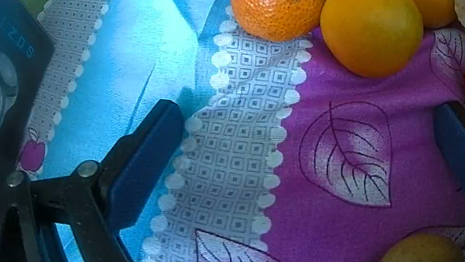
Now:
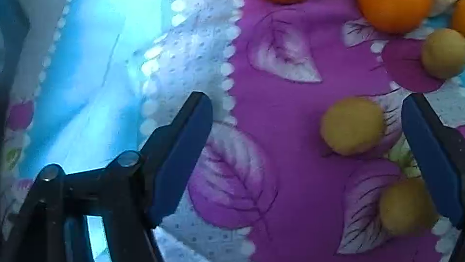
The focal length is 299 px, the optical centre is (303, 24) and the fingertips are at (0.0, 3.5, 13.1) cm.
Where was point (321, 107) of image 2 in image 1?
[384, 243]
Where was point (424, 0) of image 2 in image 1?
out of view
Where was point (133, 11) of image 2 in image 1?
[164, 59]
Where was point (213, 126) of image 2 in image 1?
[238, 247]
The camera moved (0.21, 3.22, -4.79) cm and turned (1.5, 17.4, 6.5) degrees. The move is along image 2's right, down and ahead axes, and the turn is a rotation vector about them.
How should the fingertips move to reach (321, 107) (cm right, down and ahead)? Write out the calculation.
In image 1: (384, 243)
Lens distortion: too large to triangulate
Depth by eye ≈ 12.5 cm
Right of the camera = (x − centre x) × depth ÷ focal length = (321 − 303) × 12.5 ÷ 299 = 0.8 cm
Down from the camera = (y − centre y) × depth ÷ focal length = (107 − 24) × 12.5 ÷ 299 = 3.5 cm
Offset = (right, down, depth) − fingertips = (0.8, 3.5, 12.5) − (0.0, 3.5, 13.1) = (0.8, 0.0, -0.6) cm
If I closed now, would that point be between the fingertips? yes
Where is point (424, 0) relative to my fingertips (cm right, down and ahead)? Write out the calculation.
In image 1: out of view, so can't triangulate
Depth by eye ≈ 14.5 cm
Right of the camera ≈ 6.3 cm
Down from the camera ≈ -1.2 cm
Offset = (right, down, depth) − fingertips = (6.3, -1.2, 14.5) − (0.0, 3.5, 13.1) = (6.3, -4.7, 1.4) cm
If I closed now, would that point be between the fingertips? no
